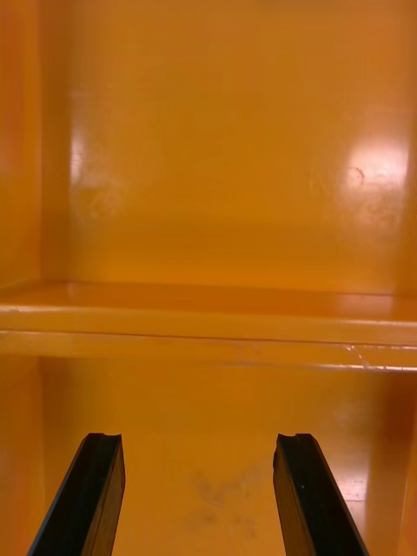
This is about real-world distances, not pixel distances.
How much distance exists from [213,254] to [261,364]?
0.298 feet

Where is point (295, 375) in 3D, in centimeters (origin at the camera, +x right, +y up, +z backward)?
(7.4, -7.7, -26.9)

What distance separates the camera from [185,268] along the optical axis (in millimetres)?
256

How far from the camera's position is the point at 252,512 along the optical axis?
0.284 meters

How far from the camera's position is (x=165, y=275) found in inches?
10.11

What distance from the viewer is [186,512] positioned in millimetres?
284

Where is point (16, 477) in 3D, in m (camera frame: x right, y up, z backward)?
(-0.131, -0.141, -0.240)

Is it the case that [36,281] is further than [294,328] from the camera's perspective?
Yes

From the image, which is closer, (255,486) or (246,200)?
(246,200)

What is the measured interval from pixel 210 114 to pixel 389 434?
0.287m

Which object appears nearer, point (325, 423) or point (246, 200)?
point (246, 200)

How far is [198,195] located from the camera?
9.82 inches

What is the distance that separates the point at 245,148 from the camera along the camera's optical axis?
9.68 inches

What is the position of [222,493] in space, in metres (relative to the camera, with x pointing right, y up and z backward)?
(0.018, -0.178, -0.281)

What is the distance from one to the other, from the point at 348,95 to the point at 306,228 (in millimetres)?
99

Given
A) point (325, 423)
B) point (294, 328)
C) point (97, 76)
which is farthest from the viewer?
point (325, 423)

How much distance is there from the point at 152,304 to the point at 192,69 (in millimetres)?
167

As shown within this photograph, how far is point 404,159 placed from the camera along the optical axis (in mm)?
248

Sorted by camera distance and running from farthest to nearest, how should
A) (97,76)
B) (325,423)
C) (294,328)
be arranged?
(325,423) > (97,76) > (294,328)

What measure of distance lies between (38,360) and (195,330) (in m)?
0.144

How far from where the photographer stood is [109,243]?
0.833 ft

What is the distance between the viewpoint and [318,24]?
0.775ft

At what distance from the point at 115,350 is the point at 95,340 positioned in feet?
0.041
